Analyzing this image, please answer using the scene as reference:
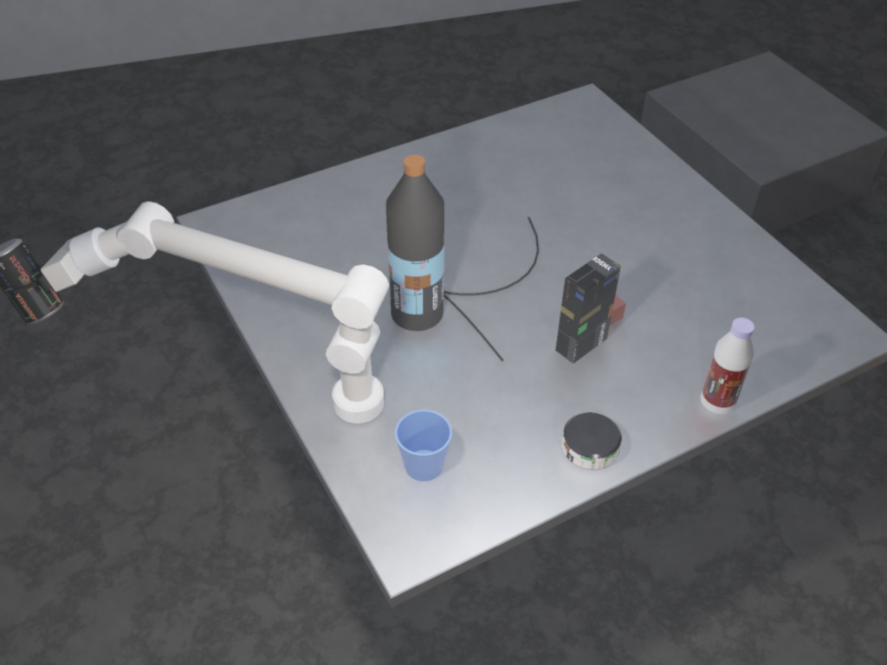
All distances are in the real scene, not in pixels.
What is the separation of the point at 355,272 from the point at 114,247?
0.40m

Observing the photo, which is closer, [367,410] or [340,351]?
[340,351]

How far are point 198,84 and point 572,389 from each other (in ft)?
7.38

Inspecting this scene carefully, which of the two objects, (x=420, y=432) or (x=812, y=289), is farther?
(x=812, y=289)

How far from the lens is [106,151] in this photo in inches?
119.40

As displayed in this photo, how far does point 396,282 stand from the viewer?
5.035 ft

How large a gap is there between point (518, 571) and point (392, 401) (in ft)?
2.36

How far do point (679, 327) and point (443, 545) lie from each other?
22.29 inches

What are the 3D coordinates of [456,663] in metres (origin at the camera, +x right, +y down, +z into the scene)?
(0.025, 0.649, 1.910)

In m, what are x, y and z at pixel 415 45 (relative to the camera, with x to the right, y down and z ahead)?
(-0.100, -1.022, 3.467)

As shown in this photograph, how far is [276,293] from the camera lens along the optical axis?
1657 millimetres

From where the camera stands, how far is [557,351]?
1.57m

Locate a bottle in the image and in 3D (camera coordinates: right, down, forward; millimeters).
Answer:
[728,368], at (413, 52, 1411)

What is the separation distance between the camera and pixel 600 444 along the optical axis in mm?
1400

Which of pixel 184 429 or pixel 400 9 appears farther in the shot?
pixel 400 9

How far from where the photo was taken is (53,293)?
1.52 m

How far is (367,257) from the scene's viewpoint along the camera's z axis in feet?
5.64

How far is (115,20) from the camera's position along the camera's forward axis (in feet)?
10.70
